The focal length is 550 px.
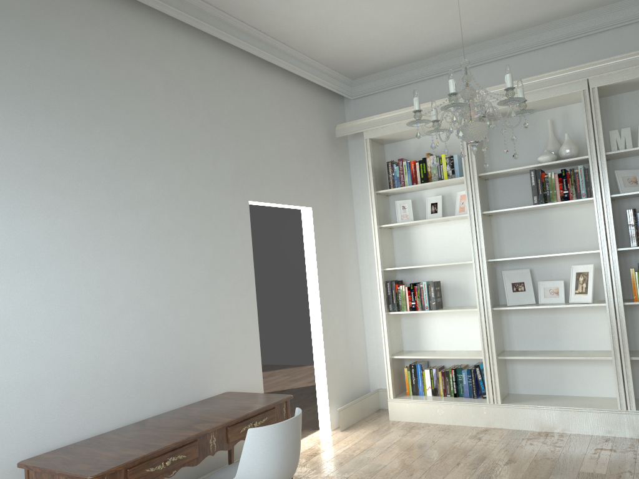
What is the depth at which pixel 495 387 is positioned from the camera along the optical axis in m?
4.59

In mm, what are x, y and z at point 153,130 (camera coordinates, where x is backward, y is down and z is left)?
(-3521, -697, 1058)

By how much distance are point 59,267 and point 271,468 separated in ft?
4.88

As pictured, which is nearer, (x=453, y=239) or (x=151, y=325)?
(x=151, y=325)

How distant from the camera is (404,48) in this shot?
16.3ft

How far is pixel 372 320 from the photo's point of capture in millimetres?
5610

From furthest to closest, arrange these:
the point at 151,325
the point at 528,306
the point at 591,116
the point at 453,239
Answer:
the point at 453,239 → the point at 528,306 → the point at 591,116 → the point at 151,325

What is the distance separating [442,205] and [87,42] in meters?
3.34

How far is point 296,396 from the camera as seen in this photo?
21.2 feet

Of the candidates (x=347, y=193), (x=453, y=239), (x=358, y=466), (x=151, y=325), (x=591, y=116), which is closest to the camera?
(x=151, y=325)

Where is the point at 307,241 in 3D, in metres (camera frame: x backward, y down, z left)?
(-5.05, 0.01, 0.11)

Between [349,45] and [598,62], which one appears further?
[349,45]

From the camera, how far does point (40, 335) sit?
2.75m

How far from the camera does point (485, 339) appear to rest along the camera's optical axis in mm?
4629

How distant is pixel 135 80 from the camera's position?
3.44 metres

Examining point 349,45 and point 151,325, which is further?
point 349,45

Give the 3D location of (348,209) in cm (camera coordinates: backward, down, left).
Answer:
(-562, -30, -29)

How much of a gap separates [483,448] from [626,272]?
5.96 ft

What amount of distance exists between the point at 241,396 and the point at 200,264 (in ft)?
2.99

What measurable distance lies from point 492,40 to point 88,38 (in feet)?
11.2

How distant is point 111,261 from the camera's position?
3.15 m

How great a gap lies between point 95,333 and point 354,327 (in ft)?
9.60

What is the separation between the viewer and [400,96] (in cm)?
547
